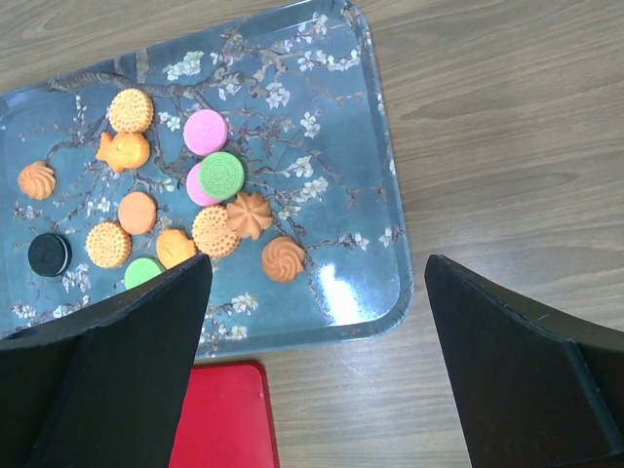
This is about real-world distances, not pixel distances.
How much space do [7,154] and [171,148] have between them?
0.691 feet

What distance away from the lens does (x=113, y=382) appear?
8.2 centimetres

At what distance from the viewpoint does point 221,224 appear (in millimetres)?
356

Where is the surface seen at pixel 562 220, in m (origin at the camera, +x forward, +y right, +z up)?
(0.313, 0.204, 0.013)

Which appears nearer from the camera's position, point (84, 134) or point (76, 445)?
point (76, 445)

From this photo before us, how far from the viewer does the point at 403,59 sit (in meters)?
0.34

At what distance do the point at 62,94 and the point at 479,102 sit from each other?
1.385 feet

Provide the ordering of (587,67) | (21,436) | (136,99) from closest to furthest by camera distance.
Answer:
(21,436) → (587,67) → (136,99)

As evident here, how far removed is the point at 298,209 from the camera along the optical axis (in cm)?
35.3

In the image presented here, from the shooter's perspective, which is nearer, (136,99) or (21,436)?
(21,436)

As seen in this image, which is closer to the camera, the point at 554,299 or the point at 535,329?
the point at 535,329

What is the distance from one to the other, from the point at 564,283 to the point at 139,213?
1.285 feet

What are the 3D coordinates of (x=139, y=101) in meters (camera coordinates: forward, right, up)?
(0.372, -0.174, 0.132)

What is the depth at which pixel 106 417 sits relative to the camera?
3.19 inches

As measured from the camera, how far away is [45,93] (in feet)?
1.33

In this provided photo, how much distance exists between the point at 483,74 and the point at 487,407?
0.998ft

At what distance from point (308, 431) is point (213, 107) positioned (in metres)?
0.32

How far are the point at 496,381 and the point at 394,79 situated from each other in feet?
0.99

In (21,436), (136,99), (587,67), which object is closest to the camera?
(21,436)

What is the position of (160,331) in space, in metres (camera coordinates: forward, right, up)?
(0.104, -0.043, -0.026)

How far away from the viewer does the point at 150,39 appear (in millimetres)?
386

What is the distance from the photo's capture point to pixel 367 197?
341 mm

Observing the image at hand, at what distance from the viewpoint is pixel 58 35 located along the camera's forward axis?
41.3 centimetres
